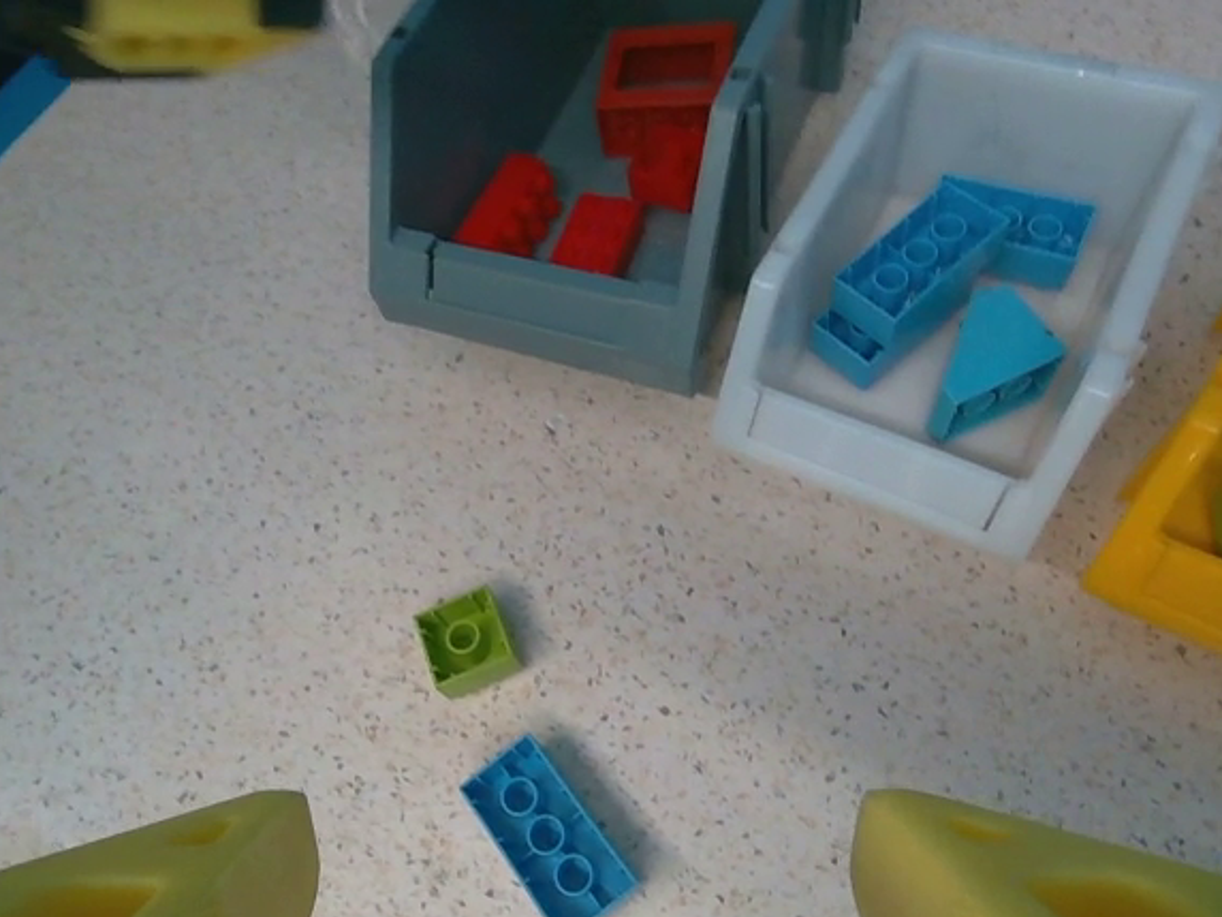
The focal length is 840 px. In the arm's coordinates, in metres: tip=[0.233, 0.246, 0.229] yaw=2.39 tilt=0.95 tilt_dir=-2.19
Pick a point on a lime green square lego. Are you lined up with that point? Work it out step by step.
Lime green square lego: pixel (464, 635)
Where the gripper would land if it went straight down: (695, 913)
Gap right in the picture ≈ -0.082 m
Gap up in the picture ≈ 0.099 m
Picture right, in the arm's axes = (cos(yaw), sin(yaw)) = (cos(2.39), sin(2.39)) = (-0.731, 0.683)
Picture up, in the arm's axes = (-sin(yaw), cos(yaw)) = (-0.683, -0.731)
Move = gap right * picture right + gap up * picture up = -0.082 * (-0.731, 0.683) + 0.099 * (-0.683, -0.731) = (-0.008, -0.128) m
Goal = tip + move = (0.233, 0.246) + (-0.008, -0.128) = (0.225, 0.118) m
Length of the move = sqrt((-0.008)^2 + (-0.128)^2) = 0.128 m
Lined up (within 0.02 m)? 0.128 >= 0.02, so no
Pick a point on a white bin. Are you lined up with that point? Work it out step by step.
White bin: pixel (1114, 137)
Where the gripper would land if it went straight down: (695, 913)
Gap right in the picture ≈ 0.182 m
Gap up in the picture ≈ 0.263 m
Picture right, in the arm's axes = (cos(yaw), sin(yaw)) = (cos(2.39), sin(2.39)) = (-0.731, 0.683)
Picture up, in the arm's axes = (-sin(yaw), cos(yaw)) = (-0.683, -0.731)
Move = gap right * picture right + gap up * picture up = 0.182 * (-0.731, 0.683) + 0.263 * (-0.683, -0.731) = (-0.313, -0.068) m
Goal = tip + move = (0.233, 0.246) + (-0.313, -0.068) = (-0.080, 0.178) m
Length of the move = sqrt((-0.313)^2 + (-0.068)^2) = 0.320 m
Lined up (within 0.02 m)? 0.320 >= 0.02, so no
